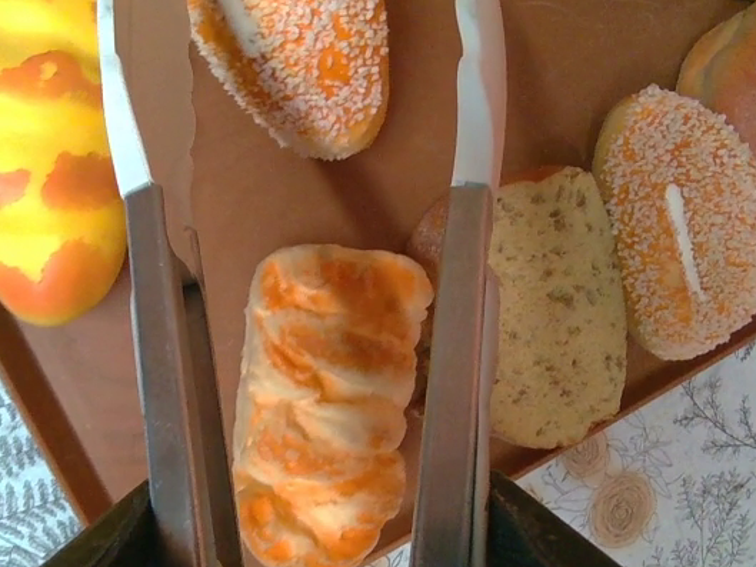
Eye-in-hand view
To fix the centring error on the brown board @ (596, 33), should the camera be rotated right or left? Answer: right
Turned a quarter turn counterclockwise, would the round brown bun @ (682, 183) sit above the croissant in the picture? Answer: yes
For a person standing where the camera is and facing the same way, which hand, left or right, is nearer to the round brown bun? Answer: right
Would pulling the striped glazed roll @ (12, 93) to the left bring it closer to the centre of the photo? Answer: no
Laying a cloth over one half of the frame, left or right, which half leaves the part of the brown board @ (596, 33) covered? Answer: right
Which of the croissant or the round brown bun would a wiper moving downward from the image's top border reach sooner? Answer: the round brown bun
